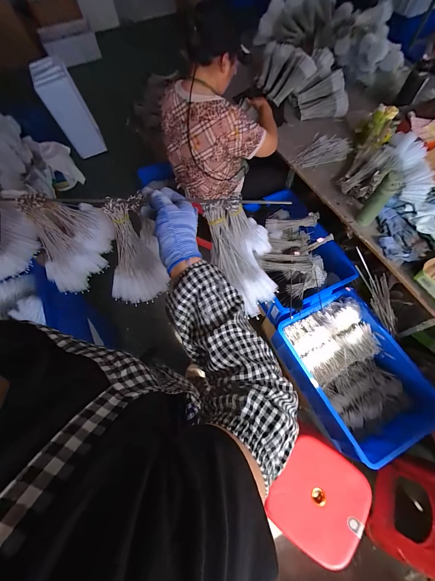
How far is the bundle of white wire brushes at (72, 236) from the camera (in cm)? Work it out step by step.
Opposite edges: (65, 204), (65, 292)
True span: about 18.4 cm
Apparent span = 292 - 204 = 88 px
Focal length: about 240 px
Depth = focal length * true span / apparent span = 240 * 18.4 / 88 = 50.2 cm
